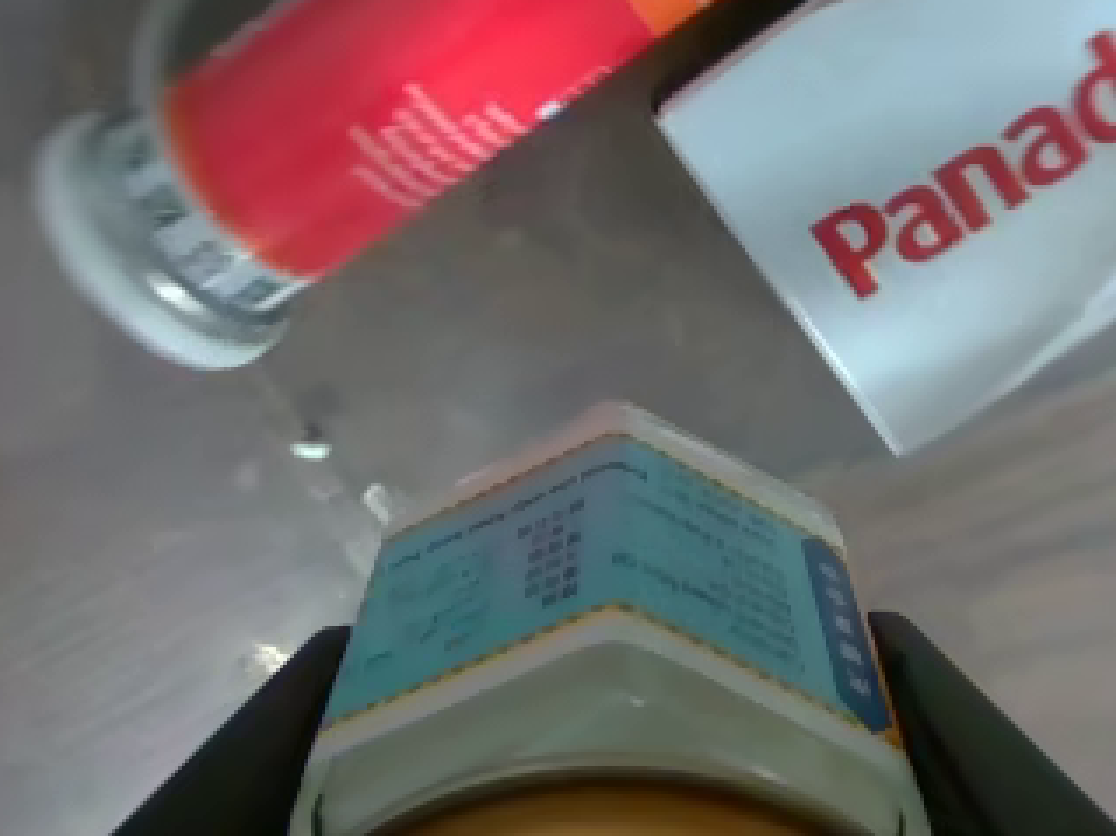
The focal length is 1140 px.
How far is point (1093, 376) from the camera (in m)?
0.167
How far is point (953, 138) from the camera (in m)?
0.122
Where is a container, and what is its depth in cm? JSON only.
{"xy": [606, 690], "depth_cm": 7.0}
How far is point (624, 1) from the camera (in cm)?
11.5
